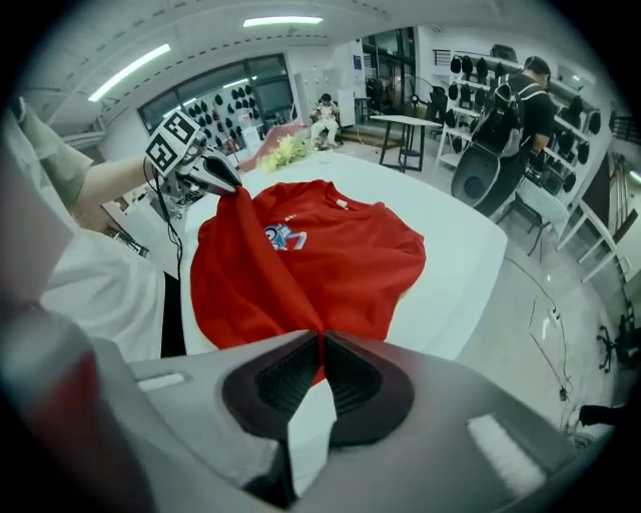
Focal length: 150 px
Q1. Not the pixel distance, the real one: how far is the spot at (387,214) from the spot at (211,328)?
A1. 33.1 centimetres.

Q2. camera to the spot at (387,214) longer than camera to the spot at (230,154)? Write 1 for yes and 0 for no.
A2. 0

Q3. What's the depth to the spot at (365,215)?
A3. 25.7 centimetres.

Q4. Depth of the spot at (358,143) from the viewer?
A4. 293.3 centimetres.

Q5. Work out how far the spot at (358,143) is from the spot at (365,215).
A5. 375.2 centimetres.

